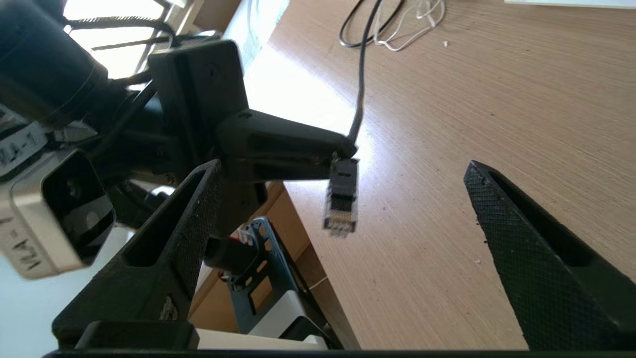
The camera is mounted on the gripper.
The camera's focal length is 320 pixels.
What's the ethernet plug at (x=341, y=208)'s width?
1.1cm.
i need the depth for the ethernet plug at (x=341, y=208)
12.2cm.
